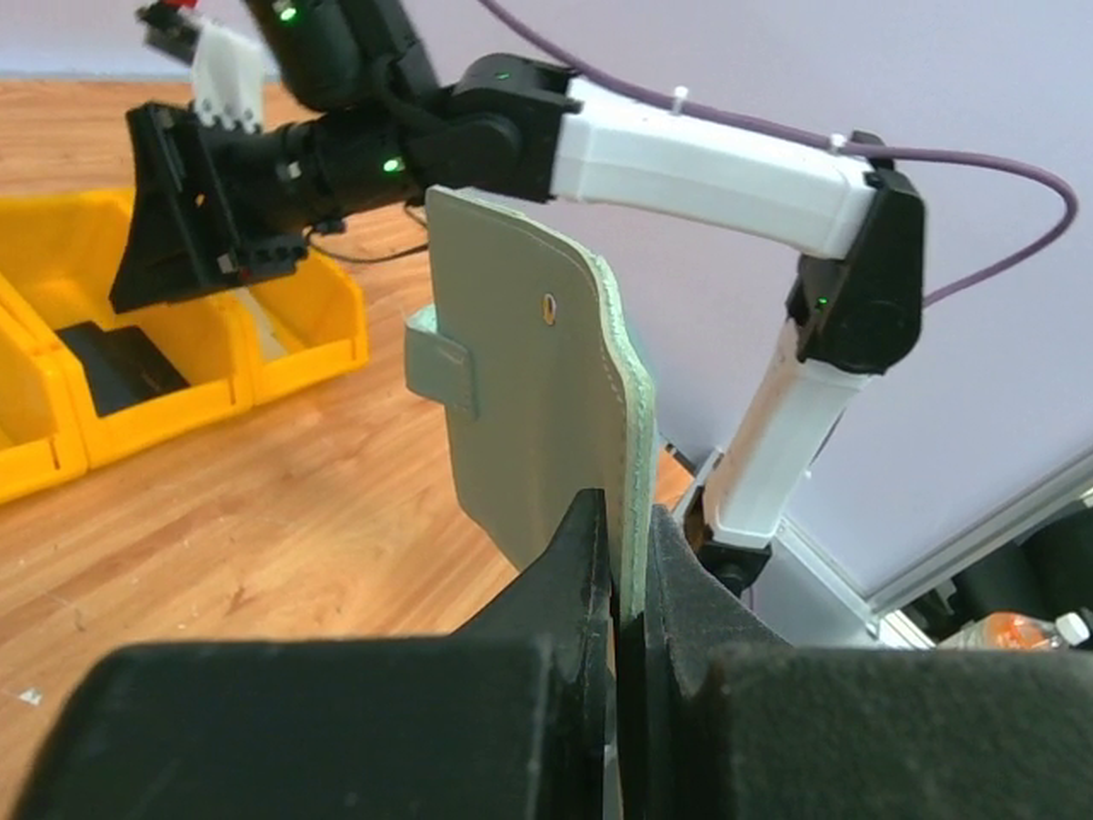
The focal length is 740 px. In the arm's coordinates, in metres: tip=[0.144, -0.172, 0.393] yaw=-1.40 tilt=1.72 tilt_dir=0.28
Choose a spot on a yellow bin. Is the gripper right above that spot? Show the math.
Yellow bin: pixel (21, 456)
Where the gripper would land: below the picture
Error right in the picture: about -0.193 m
Error up in the picture: about 0.195 m
Picture right, in the arm's axes = (cos(yaw), sin(yaw)) = (cos(-1.40), sin(-1.40)) = (0.170, -0.985)
Picture up, in the arm's axes = (-sin(yaw), cos(yaw)) = (0.985, 0.170)
Move = error right * picture right + error up * picture up = -0.193 * (0.170, -0.985) + 0.195 * (0.985, 0.170) = (0.159, 0.223) m
Goal = tip + move = (0.144, -0.172) + (0.159, 0.223) = (0.303, 0.051) m
Distance to move = sqrt(0.159^2 + 0.223^2) = 0.274 m
Lined up (within 0.02 m)? 0.274 >= 0.02, so no
